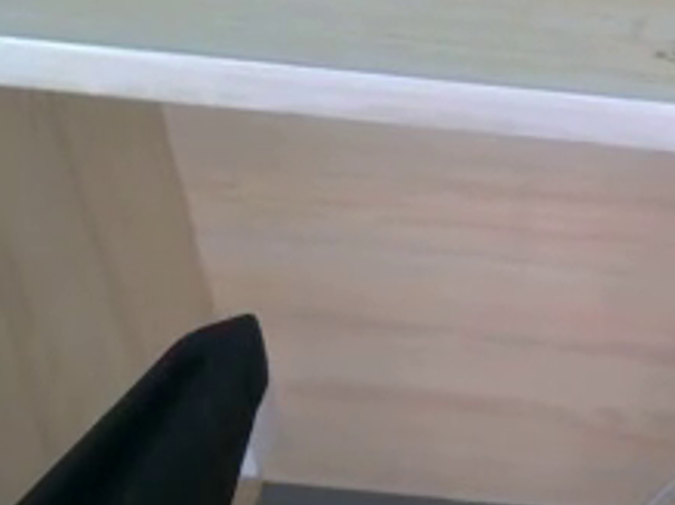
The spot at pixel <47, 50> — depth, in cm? Looks like 36.5 cm.
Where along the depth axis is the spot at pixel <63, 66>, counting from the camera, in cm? Maybe 36.5 cm.
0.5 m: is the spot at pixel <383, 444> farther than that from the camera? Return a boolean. True
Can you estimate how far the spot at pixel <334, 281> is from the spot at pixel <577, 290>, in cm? About 24.7 cm apart.
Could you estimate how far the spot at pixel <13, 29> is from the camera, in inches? Maybe 14.6 in.
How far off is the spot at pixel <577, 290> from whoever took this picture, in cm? Its depth is about 102.9 cm.
